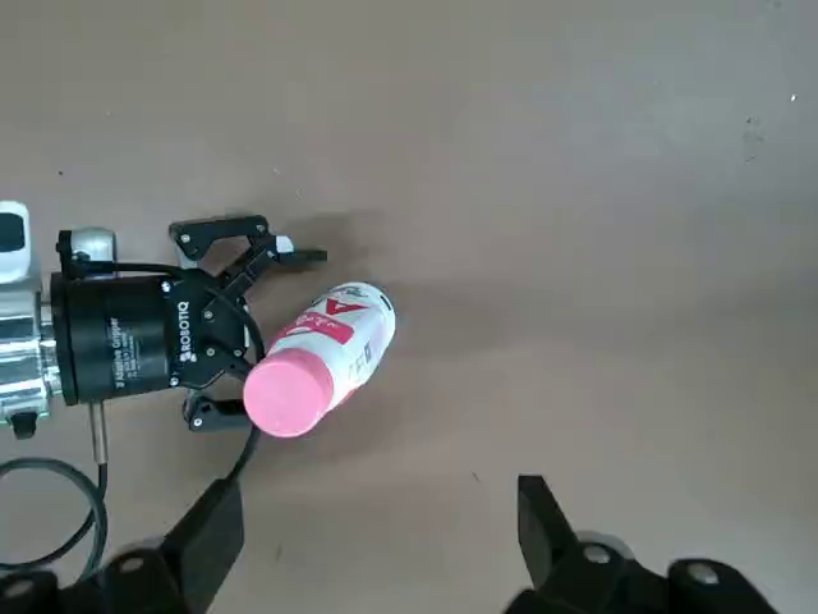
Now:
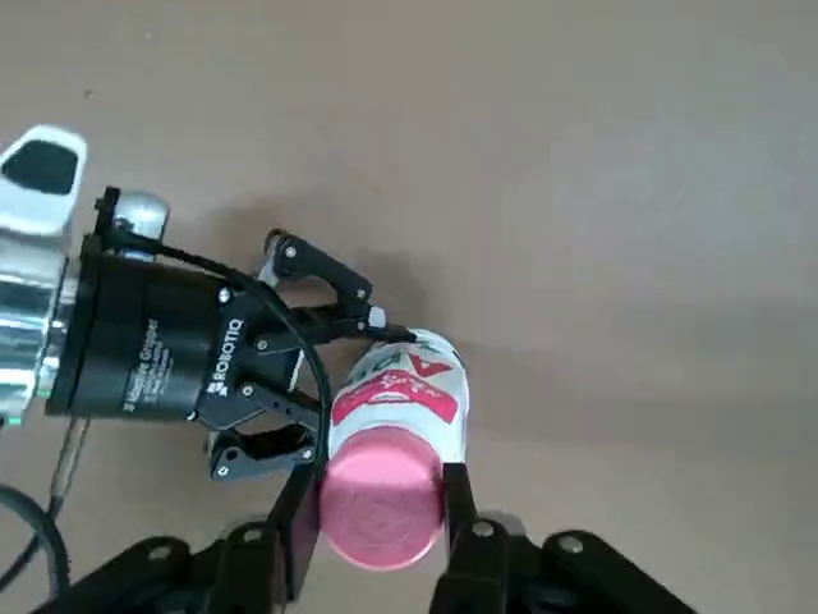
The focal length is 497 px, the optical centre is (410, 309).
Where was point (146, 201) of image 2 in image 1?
[92, 234]
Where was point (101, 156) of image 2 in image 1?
[51, 204]
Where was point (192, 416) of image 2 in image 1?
[175, 382]
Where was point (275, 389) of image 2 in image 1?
[233, 347]
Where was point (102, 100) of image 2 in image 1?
[35, 157]
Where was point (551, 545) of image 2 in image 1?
on the gripper
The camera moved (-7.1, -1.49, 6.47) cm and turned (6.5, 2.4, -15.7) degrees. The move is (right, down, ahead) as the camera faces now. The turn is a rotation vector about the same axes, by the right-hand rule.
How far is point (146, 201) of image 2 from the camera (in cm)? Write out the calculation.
Match in image 1: (92, 234)
Lens distortion: small
Corrected for the turn = (92, 234) rotated by (-6.5, -2.4, 15.7) degrees = (94, 203)
Shift in x = 94 - 146 = -52 px
Pixels from centre = 94 - 410 = -316 px
Depth = (focal length * move right - pixels from centre * move ahead) / shift = (497 * (-7.1) - (-316) * 6.47) / (-52) = (-3528.7 - (-2044.52)) / (-52) = -1484.18 / (-52) = 28.5 cm
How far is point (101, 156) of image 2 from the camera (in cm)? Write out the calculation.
Match in image 1: (51, 204)
Lens distortion: small
Corrected for the turn = (51, 204) rotated by (-6.5, -2.4, 15.7) degrees = (64, 163)
Shift in x = 64 - 101 = -37 px
Pixels from centre = 64 - 410 = -346 px
Depth = (focal length * move right - pixels from centre * move ahead) / shift = (497 * (-7.1) - (-346) * 6.47) / (-37) = (-3528.7 - (-2238.62)) / (-37) = -1290.08 / (-37) = 34.9 cm
